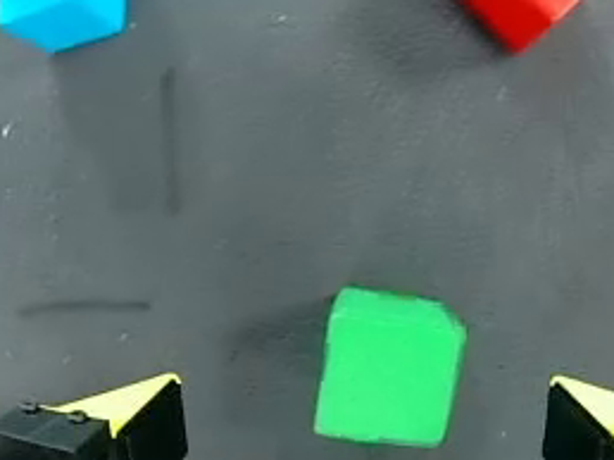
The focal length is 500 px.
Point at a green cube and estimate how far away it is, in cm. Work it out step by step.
Pixel: (391, 344)
Endpoints: (324, 359), (456, 380)
Size in the image = √((456 − 324)² + (380 − 359)²) = 134 px
True size ≈ 3.0 cm
Distance = focal length × true size / size in the image = 500 × 3.0 / 134 = 11.2 cm
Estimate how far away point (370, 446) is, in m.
0.136
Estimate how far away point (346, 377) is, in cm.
10.6
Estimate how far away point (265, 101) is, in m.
0.138
